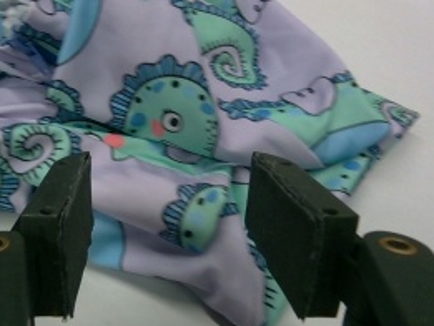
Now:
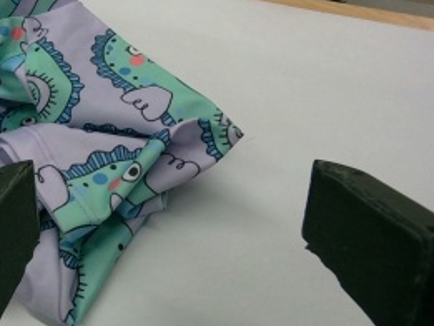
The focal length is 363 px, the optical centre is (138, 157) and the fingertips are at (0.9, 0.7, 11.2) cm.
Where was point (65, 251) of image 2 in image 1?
[252, 246]
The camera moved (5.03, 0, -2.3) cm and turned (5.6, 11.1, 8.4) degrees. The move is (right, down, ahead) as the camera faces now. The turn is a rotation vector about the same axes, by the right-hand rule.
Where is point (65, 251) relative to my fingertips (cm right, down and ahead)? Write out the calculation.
Same point in image 1: (252, 246)
Lens distortion: small
Corrected for the turn = (252, 246) rotated by (-5.6, -11.1, -8.4) degrees = (194, 267)
Disparity in x = 194 - 65 = 129 px
Pixels from centre = 194 - 138 = 56 px
Depth = (focal length * move right - pixels from centre * move ahead) / disparity = (363 * 5.03 - 56 * (-2.3)) / 129 = (1825.89 - (-128.8)) / 129 = 1954.69 / 129 = 15.2 cm
Right of the camera = (x - centre x) * depth / focal length = (65 - 138) * 15.2 / 363 = -3.1 cm
Down from the camera = (y - centre y) * depth / focal length = (251 - 157) * 15.2 / 363 = 3.9 cm
From the fingertips = (right, down, depth) - fingertips = (-3.1, 3.9, 15.2) - (0.9, 0.7, 11.2) = (-4.0, 3.2, 4.0) cm
Between the fingers? no
